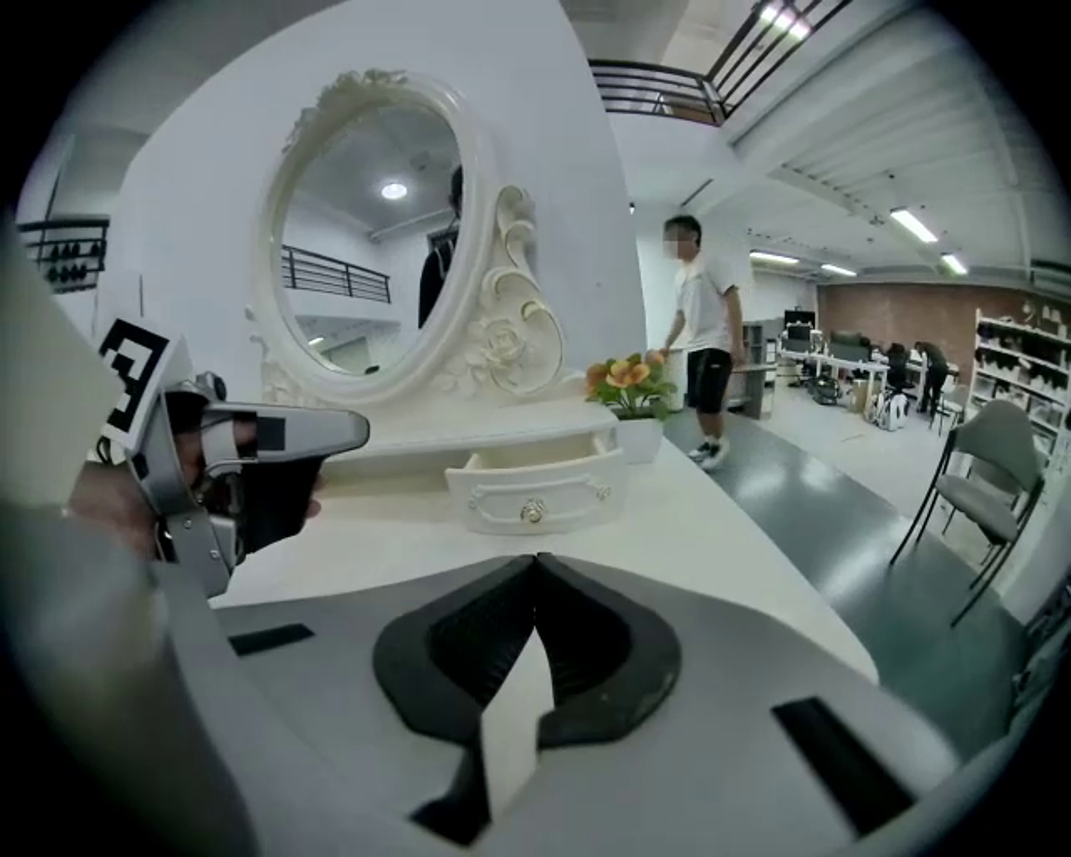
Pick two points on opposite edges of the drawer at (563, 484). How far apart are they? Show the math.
Actual span ≈ 17.1 cm
Opposite edges: (454, 501), (626, 475)
Apparent span = √((626 − 454)² + (501 − 475)²) = 174 px
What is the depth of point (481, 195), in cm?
27.7
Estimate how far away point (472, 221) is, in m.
0.29
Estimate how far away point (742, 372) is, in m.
2.70
